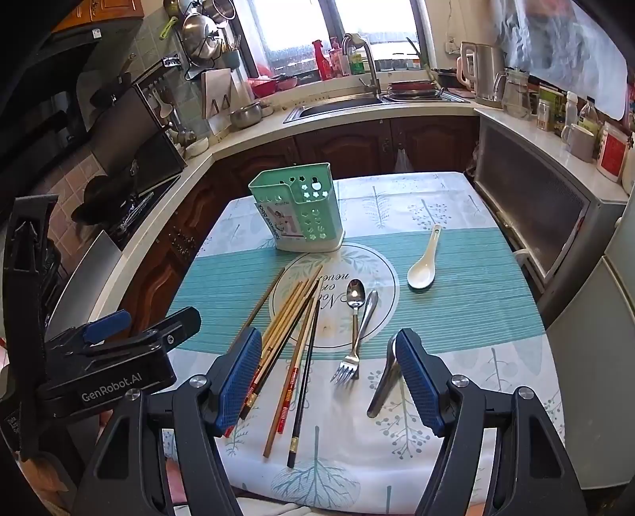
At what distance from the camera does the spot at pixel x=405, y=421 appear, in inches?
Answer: 8
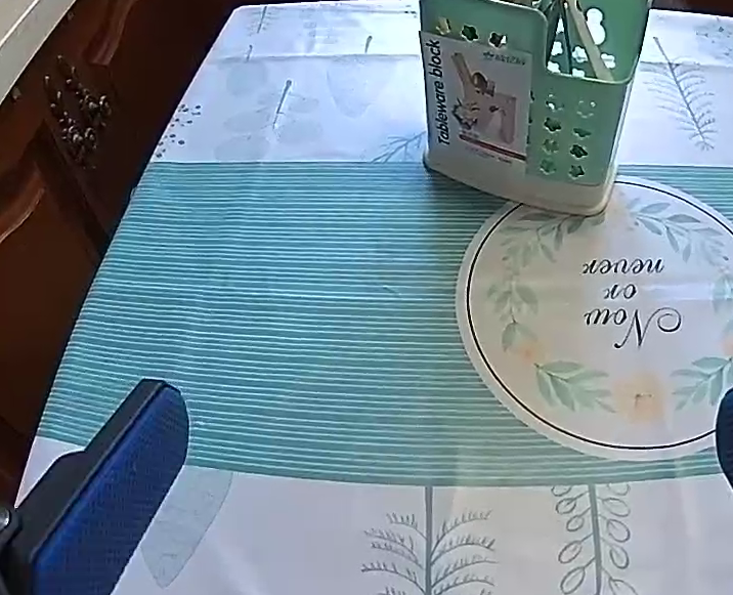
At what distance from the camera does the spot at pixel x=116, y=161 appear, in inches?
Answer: 26
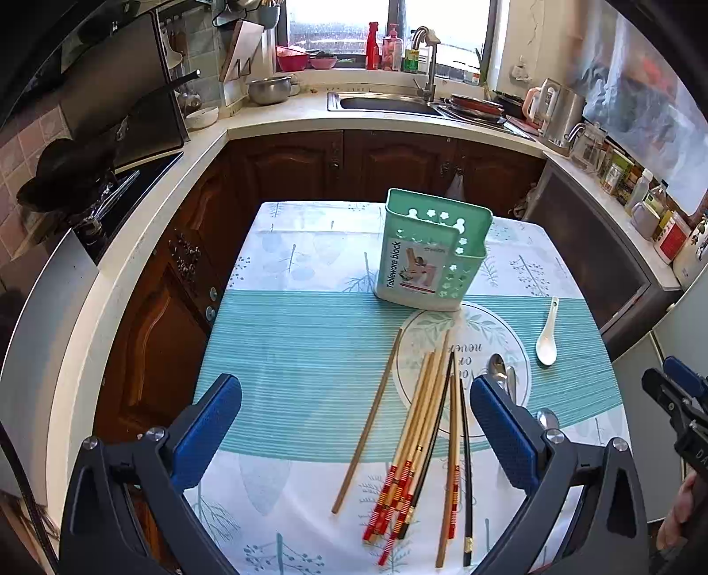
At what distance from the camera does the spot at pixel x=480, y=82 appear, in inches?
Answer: 36
